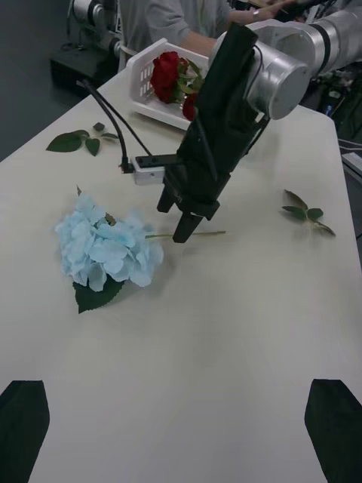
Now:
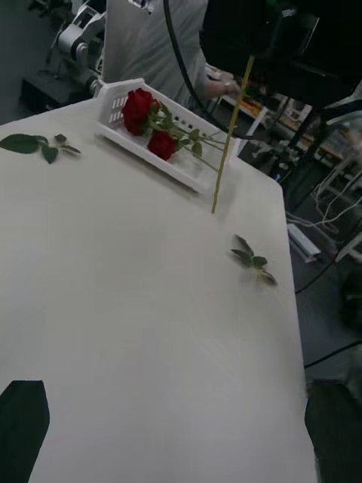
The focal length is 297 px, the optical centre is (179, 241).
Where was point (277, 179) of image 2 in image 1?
[327, 112]
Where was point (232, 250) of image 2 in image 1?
[284, 208]
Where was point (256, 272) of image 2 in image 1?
[311, 225]
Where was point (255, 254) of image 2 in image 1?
[309, 207]
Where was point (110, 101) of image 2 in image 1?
[137, 74]
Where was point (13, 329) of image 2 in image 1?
[97, 317]
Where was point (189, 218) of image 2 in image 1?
[235, 181]
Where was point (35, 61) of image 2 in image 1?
[57, 35]
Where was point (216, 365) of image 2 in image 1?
[279, 325]
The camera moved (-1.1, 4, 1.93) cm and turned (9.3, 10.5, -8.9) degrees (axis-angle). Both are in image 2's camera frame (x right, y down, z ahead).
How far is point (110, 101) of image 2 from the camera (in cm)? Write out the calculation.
Match in image 1: (137, 74)
Lens distortion: small
With the camera's turn undone = (137, 74) rotated by (-9.3, -10.5, 8.9) degrees = (107, 120)
Shift in y = 120 - 101 = 19 px
Pixels from centre = 120 - 241 = -121 px
Depth = (focal length · move down - pixels from centre · move ahead) / shift = (297 · 4 - (-121) · 1.93) / 19 = (1188 - (-233.53)) / 19 = 1421.53 / 19 = 74.8 cm
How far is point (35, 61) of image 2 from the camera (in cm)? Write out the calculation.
Match in image 1: (57, 35)
Lens distortion: small
With the camera's turn undone = (57, 35) rotated by (-9.3, -10.5, 8.9) degrees = (35, 67)
Shift in y = 67 - 61 = 6 px, too small to triangulate
Depth ≈ 281.7 cm
